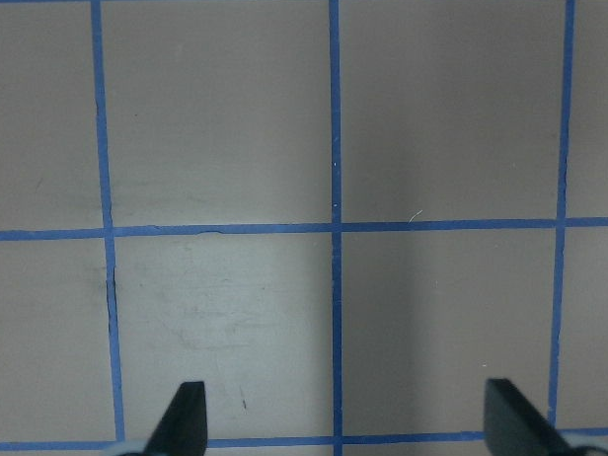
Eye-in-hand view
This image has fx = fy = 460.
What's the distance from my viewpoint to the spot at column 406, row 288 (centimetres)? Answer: 49.3 cm
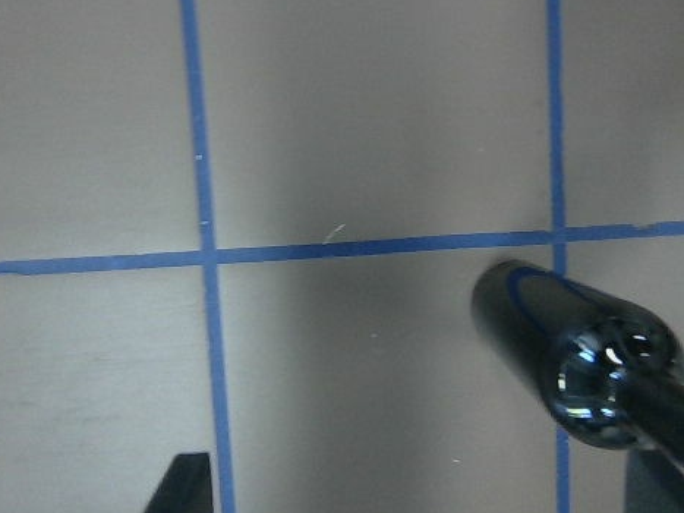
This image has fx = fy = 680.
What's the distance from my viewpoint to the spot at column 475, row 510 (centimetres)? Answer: 49.7 cm
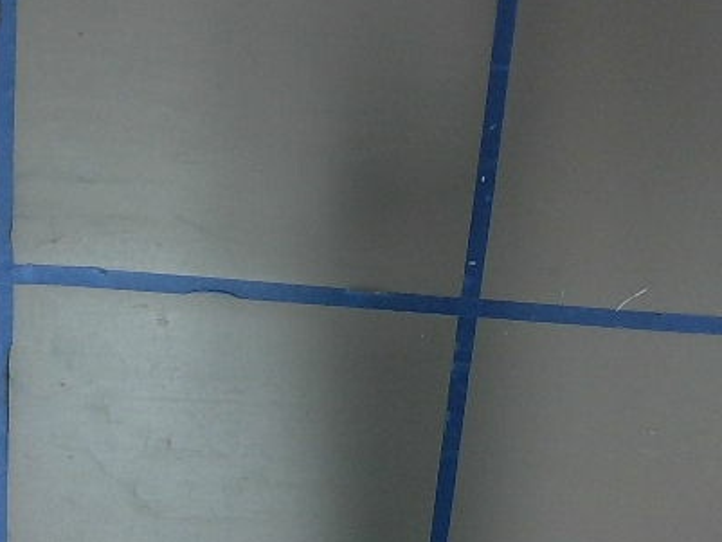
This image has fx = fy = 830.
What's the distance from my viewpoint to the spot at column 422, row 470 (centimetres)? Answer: 45.5 cm
